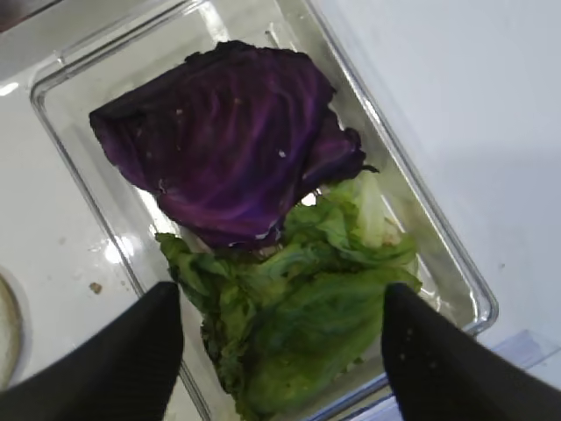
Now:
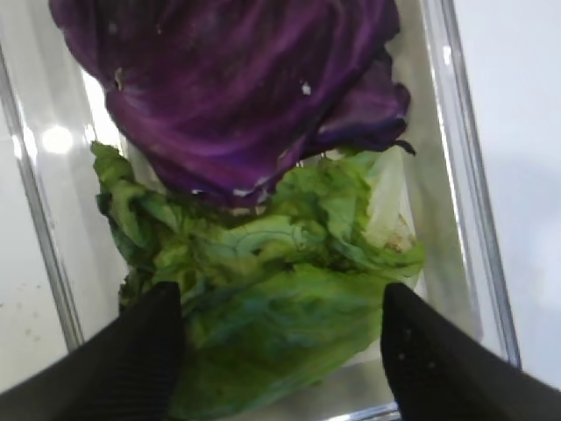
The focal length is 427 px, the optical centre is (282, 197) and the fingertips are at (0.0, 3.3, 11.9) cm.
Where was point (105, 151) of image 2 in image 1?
[165, 237]
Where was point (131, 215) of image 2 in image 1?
[193, 274]
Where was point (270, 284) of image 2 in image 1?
[300, 293]
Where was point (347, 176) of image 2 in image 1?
[331, 202]
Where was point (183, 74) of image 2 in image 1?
[201, 170]
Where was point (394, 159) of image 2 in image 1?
[367, 179]
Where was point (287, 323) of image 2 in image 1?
[321, 319]
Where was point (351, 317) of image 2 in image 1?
[367, 303]
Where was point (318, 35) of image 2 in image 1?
[278, 117]
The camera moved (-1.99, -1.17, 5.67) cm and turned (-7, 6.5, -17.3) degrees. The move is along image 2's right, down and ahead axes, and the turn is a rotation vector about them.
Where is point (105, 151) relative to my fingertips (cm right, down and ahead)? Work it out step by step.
In image 1: (165, 237)
Lens distortion: small
With the camera's turn undone = (165, 237) rotated by (7, -6.5, 17.3) degrees = (113, 140)
Disparity in y = 140 - 151 = -11 px
Pixels from centre = 140 - 197 = -57 px
Depth = (focal length × move down - pixels from centre × move ahead) / disparity = (427 × (-1.17) - (-57) × 5.67) / (-11) = (-499.59 - (-323.19)) / (-11) = -176.4 / (-11) = 16.0 cm
Right of the camera = (x - centre x) × depth / focal length = (105 - 282) × 16.0 / 427 = -6.6 cm
Down from the camera = (y - centre y) × depth / focal length = (151 - 197) × 16.0 / 427 = -1.7 cm
From the fingertips = (right, down, depth) - fingertips = (-6.6, -1.7, 16.0) - (0.0, 3.3, 11.9) = (-6.6, -5.0, 4.1) cm
Between the fingers? no
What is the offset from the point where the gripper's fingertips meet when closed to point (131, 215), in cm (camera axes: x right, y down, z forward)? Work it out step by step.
In image 1: (193, 274)
Lens distortion: small
With the camera's turn undone = (193, 274) rotated by (7, -6.5, 17.3) degrees = (131, 186)
Disparity in y = 186 - 215 = -29 px
Pixels from centre = 186 - 197 = -11 px
Depth = (focal length × move down - pixels from centre × move ahead) / disparity = (427 × (-1.17) - (-11) × 5.67) / (-29) = (-499.59 - (-62.37)) / (-29) = -437.22 / (-29) = 15.1 cm
Right of the camera = (x - centre x) × depth / focal length = (131 - 282) × 15.1 / 427 = -5.3 cm
Down from the camera = (y - centre y) × depth / focal length = (215 - 197) × 15.1 / 427 = 0.6 cm
From the fingertips = (right, down, depth) - fingertips = (-5.3, 0.6, 15.1) - (0.0, 3.3, 11.9) = (-5.3, -2.7, 3.2) cm
Between the fingers? no
